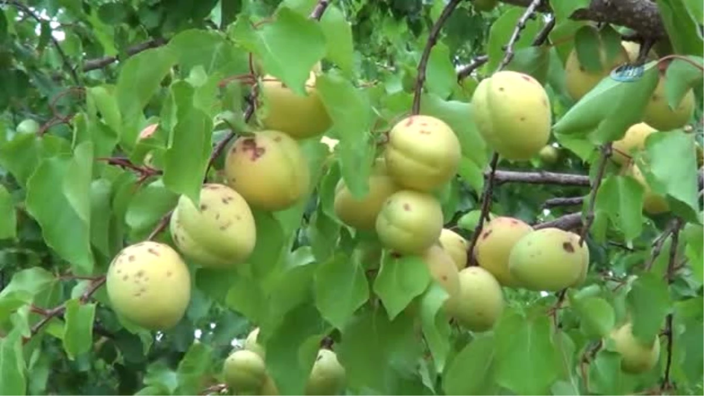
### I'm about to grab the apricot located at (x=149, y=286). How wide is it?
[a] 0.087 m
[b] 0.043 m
[b] 0.043 m

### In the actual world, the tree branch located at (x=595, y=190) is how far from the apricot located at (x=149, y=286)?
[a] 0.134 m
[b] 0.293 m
[b] 0.293 m

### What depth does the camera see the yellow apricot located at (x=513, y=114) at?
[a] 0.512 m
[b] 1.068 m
[b] 1.068 m

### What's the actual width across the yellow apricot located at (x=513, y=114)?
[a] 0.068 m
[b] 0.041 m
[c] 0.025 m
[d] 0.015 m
[b] 0.041 m

